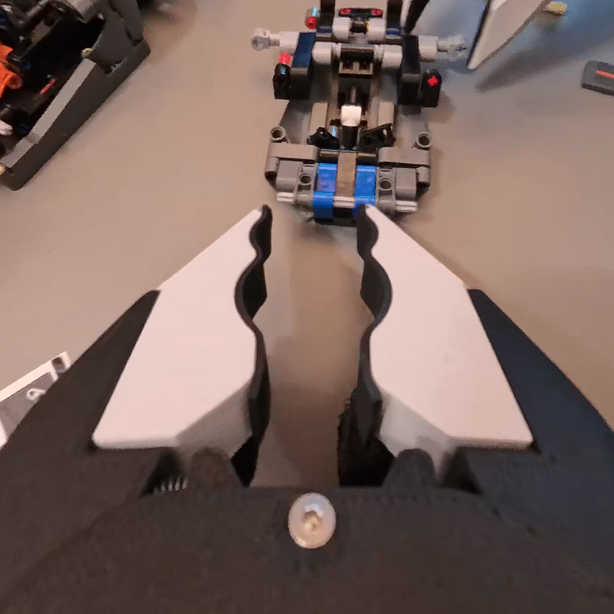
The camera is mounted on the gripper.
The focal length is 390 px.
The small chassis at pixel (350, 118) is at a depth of 15.9 cm.
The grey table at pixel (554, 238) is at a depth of 16.3 cm.
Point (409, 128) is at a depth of 16.8 cm.
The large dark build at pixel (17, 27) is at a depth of 16.9 cm.
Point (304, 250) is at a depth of 16.9 cm.
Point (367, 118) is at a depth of 16.8 cm.
